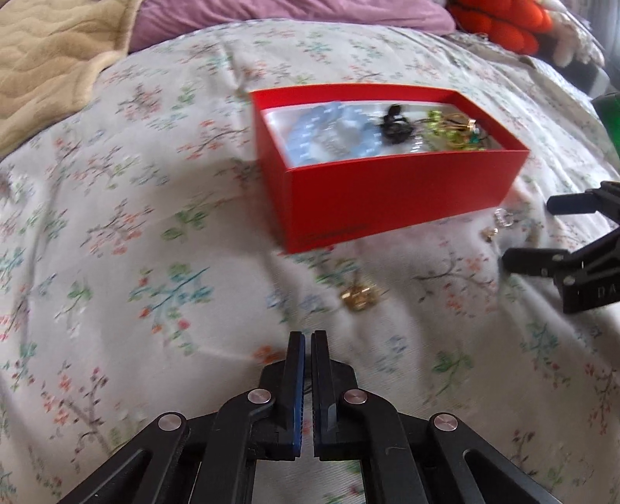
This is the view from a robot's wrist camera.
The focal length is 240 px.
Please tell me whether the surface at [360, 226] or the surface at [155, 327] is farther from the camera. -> The surface at [360, 226]
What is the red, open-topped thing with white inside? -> A box holding jewellery.
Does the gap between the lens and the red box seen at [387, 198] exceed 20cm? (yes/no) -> No
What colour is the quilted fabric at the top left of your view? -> The quilted fabric is beige.
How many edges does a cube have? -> A cube has twelve edges.
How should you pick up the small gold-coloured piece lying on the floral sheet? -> Pinch it gently with your fingertips.
